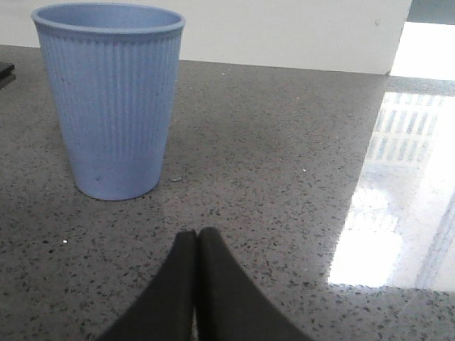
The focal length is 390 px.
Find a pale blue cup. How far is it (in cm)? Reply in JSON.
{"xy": [111, 99], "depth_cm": 20.8}
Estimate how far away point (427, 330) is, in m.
0.179
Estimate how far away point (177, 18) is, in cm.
23.4
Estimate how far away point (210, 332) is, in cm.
7.4
